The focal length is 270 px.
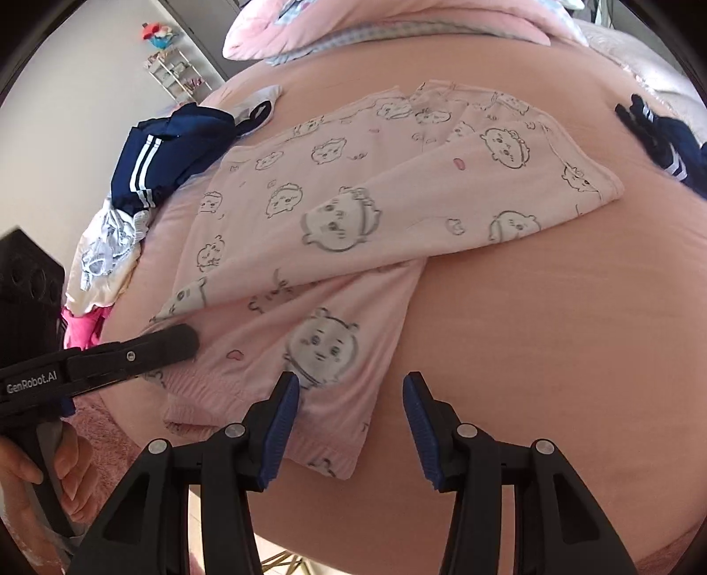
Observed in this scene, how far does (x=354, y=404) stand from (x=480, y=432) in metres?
0.07

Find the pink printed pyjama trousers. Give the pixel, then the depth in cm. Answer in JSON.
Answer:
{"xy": [317, 212], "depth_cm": 14.8}

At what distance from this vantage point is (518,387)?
11.0 centimetres

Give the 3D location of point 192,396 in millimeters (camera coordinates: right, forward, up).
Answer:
(-95, 138, -51)

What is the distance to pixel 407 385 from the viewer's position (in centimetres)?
10.6

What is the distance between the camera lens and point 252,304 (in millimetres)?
146

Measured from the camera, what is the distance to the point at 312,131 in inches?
10.30

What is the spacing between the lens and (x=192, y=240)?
0.27 meters

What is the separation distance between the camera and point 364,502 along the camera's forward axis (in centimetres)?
11.6

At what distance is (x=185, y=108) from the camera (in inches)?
11.31

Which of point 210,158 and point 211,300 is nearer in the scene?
point 211,300

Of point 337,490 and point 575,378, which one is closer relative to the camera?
point 575,378

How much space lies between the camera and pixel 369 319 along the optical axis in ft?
0.45

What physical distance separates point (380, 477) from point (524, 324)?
0.351ft

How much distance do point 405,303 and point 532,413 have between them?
0.09 m

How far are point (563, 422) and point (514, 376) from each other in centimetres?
3.8

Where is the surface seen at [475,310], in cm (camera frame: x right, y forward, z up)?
(6.5, 13.1, 0.0)

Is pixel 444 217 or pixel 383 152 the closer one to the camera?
pixel 444 217

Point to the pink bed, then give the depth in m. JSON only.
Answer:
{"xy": [552, 332], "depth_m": 0.112}
